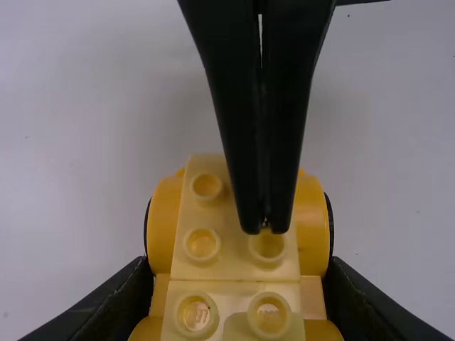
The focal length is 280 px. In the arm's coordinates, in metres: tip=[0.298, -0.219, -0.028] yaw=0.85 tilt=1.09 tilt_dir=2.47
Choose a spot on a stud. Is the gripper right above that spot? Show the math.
Stud: pixel (269, 245)
Where the gripper would land: (235, 273)
Offset right in the image ≈ 0.012 m
Offset up in the image ≈ -0.003 m
Image right, in the arm's axes = (cos(yaw), sin(yaw)) = (cos(0.85), sin(0.85)) = (0.660, 0.751)
Image up, in the arm's axes = (-sin(yaw), cos(yaw)) = (-0.751, 0.660)
Move = offset right × image right + offset up × image up = 0.012 × (0.660, 0.751) + (-0.003) × (-0.751, 0.660) = (0.010, 0.007) m
New position = tip + move = (0.298, -0.219) + (0.010, 0.007) = (0.308, -0.212) m
Length of the move = √(0.010² + 0.007²) = 0.012 m
Lined up (within 0.02 m)? 0.012 < 0.02, so yes
